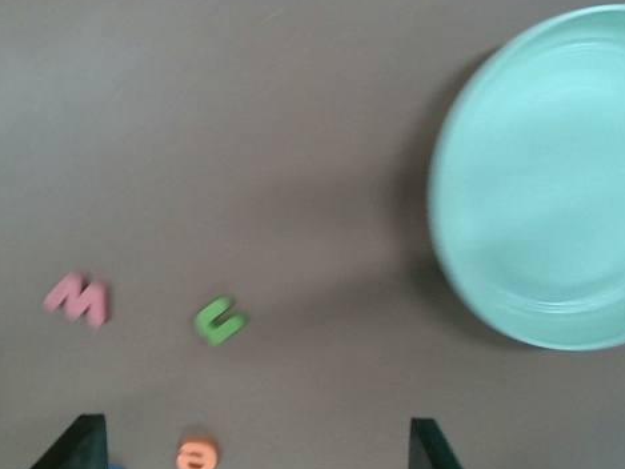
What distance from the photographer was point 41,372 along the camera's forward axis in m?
0.316

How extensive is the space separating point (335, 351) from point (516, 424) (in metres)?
0.141

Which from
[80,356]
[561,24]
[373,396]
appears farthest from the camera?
[373,396]

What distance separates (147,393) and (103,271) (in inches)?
3.34

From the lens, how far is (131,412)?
0.327 metres

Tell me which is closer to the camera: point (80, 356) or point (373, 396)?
point (80, 356)

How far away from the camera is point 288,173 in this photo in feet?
1.007

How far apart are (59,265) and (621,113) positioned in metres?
0.351

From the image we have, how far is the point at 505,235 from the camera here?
12.71 inches

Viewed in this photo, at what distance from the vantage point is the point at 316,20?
0.291 m

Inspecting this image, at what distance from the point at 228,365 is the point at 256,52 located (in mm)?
192

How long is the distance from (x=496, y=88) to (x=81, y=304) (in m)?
0.275

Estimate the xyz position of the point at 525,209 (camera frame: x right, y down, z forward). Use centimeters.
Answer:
(13.1, -1.5, 32.1)

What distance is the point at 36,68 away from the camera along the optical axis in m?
0.281

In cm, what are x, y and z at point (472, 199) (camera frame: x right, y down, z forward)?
(9.6, -2.1, 31.4)

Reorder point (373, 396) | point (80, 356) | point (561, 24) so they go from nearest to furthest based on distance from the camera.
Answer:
point (561, 24) → point (80, 356) → point (373, 396)

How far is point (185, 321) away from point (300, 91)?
15.6 centimetres

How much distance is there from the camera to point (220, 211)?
0.307m

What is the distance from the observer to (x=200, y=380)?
0.328 m

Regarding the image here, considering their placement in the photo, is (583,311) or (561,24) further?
(583,311)

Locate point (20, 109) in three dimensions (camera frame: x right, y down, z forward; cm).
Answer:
(-16.4, -7.0, 28.4)

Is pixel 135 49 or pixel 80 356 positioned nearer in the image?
pixel 135 49

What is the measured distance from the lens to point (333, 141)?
1.003ft
